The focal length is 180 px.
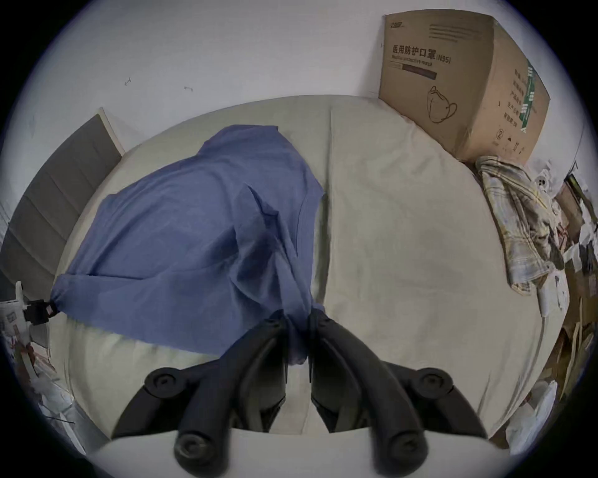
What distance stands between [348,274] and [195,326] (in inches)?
6.98

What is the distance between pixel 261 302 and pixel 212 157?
31.9 cm

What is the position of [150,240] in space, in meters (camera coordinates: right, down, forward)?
(-0.240, 0.001, 0.221)

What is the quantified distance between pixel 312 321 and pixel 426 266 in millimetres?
175

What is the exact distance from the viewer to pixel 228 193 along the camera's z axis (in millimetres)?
255

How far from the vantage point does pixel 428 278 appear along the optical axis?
0.562 ft

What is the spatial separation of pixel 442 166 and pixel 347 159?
243 mm

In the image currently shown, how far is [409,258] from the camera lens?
0.187 metres

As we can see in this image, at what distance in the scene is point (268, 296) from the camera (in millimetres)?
156

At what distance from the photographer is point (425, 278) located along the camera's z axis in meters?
0.171

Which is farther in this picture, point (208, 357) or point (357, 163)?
point (357, 163)

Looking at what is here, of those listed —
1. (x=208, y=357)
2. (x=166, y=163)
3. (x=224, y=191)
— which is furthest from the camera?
(x=166, y=163)

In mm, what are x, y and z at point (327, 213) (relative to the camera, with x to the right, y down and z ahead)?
(38, -33, 228)

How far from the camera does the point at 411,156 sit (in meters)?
0.312

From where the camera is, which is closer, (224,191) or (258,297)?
(258,297)

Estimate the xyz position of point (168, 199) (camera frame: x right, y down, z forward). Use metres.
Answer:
(-0.242, -0.074, 0.266)

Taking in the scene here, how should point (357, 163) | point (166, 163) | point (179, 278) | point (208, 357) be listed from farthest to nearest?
point (166, 163) > point (357, 163) > point (179, 278) > point (208, 357)

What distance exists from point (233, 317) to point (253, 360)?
112 millimetres

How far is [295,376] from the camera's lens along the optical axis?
0.128 metres

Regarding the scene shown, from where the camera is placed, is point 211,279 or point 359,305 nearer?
point 359,305

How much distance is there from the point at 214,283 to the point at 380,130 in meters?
0.505

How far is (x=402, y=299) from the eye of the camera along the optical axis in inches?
6.38

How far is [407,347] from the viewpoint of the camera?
134mm
